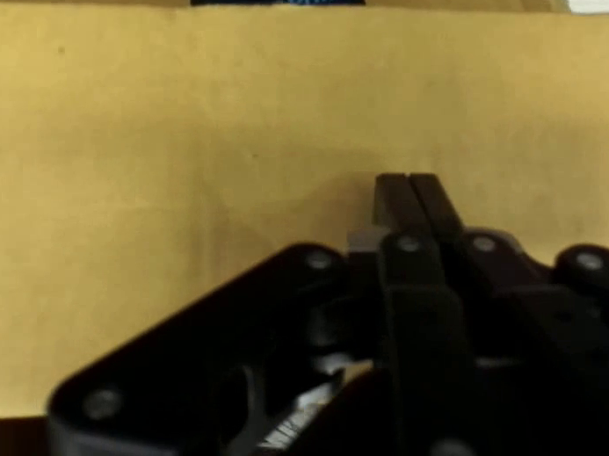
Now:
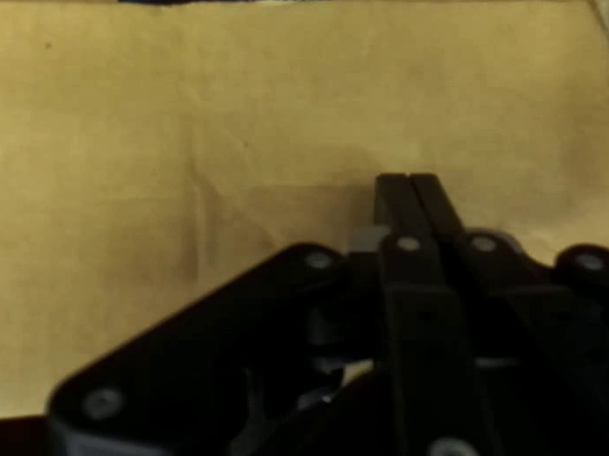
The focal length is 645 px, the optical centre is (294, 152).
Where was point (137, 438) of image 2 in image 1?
on the gripper
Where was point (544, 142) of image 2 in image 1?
hidden
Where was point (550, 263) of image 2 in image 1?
moved
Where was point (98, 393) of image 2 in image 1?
on the gripper
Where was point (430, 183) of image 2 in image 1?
on the gripper
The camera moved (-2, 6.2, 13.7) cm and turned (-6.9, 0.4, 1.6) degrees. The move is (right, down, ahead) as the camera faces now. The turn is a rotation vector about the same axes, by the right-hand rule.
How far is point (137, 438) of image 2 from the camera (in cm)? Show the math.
Same point in image 1: it moves with the camera, so can't triangulate
Estimated depth ≈ 8.3 cm
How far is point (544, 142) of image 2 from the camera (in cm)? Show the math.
Same point in image 1: hidden, so can't triangulate
Estimated depth ≈ 19.5 cm
